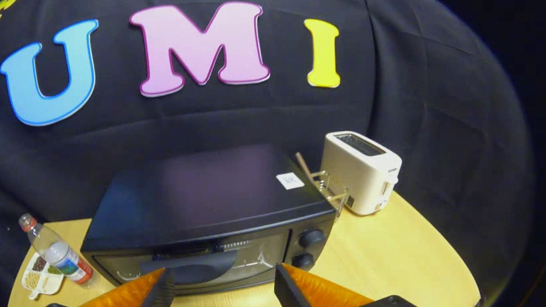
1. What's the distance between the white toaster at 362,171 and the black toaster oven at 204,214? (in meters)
0.384 m
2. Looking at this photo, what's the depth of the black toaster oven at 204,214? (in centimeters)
22.8 cm
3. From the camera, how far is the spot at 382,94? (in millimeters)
834 mm
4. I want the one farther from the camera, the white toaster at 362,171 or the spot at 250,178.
the white toaster at 362,171
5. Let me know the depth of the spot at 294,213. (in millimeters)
239 mm
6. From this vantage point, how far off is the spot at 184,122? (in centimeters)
58.5 cm
